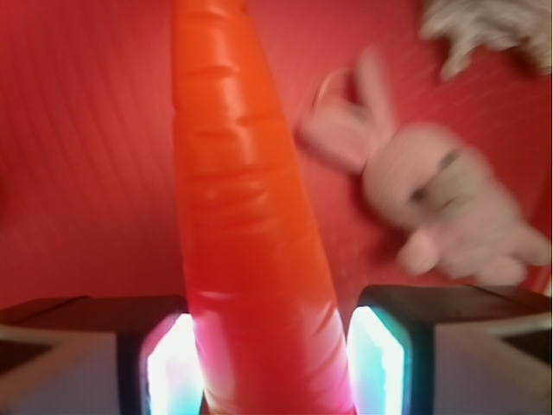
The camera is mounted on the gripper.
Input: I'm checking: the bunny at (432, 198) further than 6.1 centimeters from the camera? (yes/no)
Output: yes
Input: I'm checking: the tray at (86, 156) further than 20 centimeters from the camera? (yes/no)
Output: no
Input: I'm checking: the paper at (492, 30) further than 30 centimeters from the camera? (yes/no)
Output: no
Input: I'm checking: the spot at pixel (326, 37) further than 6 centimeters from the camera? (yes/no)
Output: yes
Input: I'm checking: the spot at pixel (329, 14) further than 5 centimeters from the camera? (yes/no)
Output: yes
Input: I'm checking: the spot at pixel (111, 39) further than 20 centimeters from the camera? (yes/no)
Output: no
